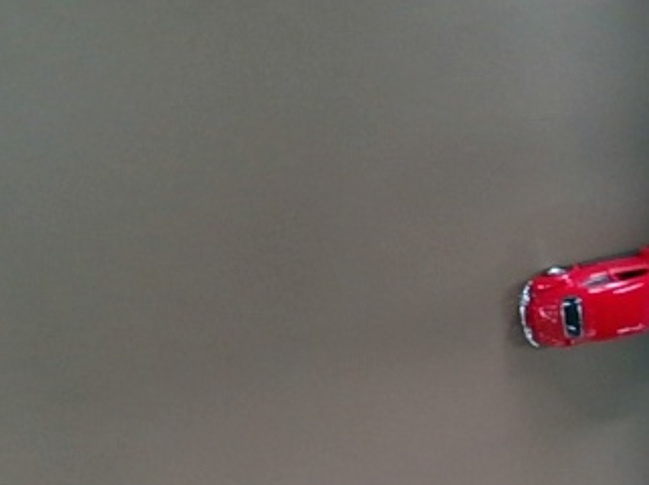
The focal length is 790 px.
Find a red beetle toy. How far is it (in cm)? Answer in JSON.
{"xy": [639, 292], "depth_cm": 44.9}
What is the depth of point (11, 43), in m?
0.391
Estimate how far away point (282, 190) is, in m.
0.432
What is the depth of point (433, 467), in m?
0.502
